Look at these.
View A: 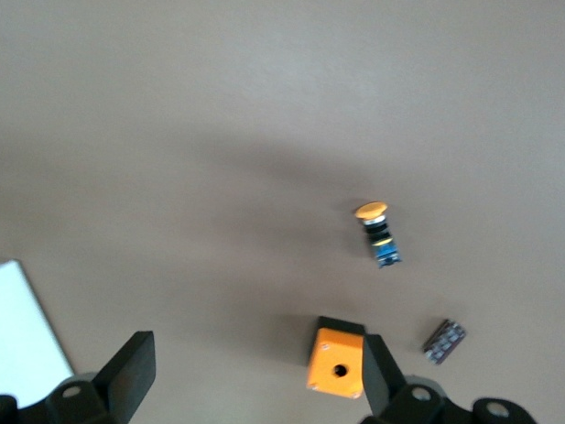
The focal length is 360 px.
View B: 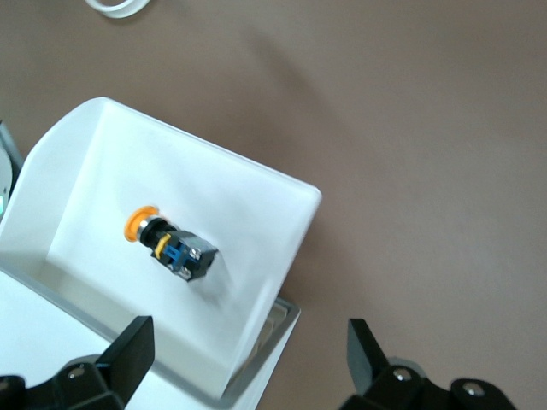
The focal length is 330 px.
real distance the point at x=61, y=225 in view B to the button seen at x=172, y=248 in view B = 164 millimeters
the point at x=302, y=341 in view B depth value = 494 millimeters
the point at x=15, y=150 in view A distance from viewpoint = 472 millimeters
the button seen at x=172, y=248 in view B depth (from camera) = 286 millimeters
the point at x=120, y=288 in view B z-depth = 339 millimeters
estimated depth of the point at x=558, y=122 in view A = 422 millimeters
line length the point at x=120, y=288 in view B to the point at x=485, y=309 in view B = 443 millimeters
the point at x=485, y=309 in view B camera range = 425 millimeters
